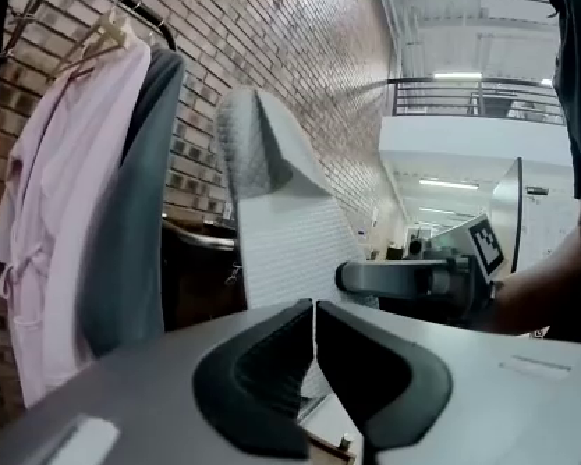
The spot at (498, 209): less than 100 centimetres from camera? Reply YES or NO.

NO.

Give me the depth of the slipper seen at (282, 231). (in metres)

0.163 metres.

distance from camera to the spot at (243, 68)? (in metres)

0.797 metres.

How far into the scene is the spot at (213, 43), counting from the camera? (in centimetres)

64.5 centimetres.

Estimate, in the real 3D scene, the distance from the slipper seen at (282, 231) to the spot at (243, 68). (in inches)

39.7 inches.

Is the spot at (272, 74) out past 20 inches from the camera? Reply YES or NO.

YES.

